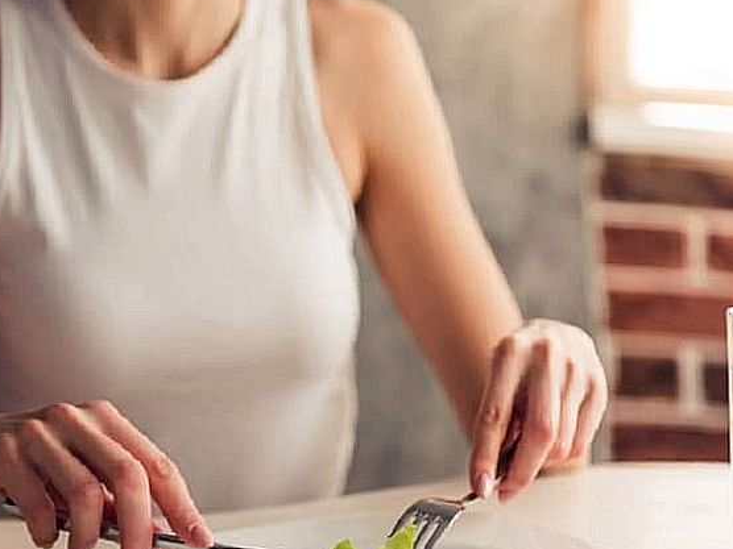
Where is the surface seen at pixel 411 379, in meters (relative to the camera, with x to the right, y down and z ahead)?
(0.03, 0.08, 1.21)

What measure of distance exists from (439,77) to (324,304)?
33 cm

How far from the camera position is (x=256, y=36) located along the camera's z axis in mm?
953

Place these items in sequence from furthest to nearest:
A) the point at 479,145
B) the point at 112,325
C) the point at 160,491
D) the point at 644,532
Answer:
the point at 479,145
the point at 112,325
the point at 644,532
the point at 160,491

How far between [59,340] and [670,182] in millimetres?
625

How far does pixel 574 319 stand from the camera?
1.28m

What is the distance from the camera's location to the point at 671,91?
4.33 ft

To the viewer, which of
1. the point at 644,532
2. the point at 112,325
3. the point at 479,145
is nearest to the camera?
the point at 644,532

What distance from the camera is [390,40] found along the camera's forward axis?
985mm

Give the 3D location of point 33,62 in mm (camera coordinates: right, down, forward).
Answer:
(-187, -119, 908)

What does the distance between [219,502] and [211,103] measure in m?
0.24

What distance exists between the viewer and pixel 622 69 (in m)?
1.29

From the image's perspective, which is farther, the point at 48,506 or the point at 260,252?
the point at 260,252

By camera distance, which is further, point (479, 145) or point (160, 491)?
point (479, 145)

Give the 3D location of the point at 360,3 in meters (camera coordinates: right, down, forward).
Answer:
(0.00, -0.17, 0.99)

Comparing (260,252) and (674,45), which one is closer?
(260,252)

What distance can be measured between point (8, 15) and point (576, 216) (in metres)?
0.52

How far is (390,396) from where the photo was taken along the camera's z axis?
1207mm

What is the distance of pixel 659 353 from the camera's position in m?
1.37

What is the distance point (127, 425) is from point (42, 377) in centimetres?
38

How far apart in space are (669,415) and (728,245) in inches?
6.1

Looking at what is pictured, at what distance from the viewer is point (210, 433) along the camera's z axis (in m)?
0.95

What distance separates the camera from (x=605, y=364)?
1346 millimetres
